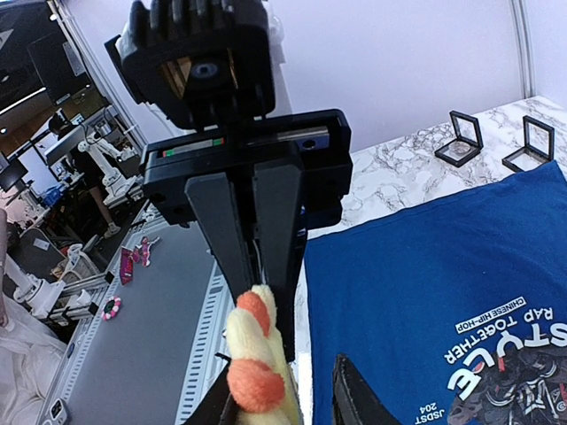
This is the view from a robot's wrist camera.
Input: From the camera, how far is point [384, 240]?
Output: Depth: 44.4cm.
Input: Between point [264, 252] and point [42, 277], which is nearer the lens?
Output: Closer: point [264, 252]
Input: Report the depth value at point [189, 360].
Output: Looks like 43.6cm.
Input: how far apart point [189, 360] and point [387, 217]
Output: Straight line: 40.3cm.
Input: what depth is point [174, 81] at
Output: It's roughly 7.1cm from the lens.
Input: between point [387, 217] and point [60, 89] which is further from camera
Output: Point [60, 89] is the farther one.
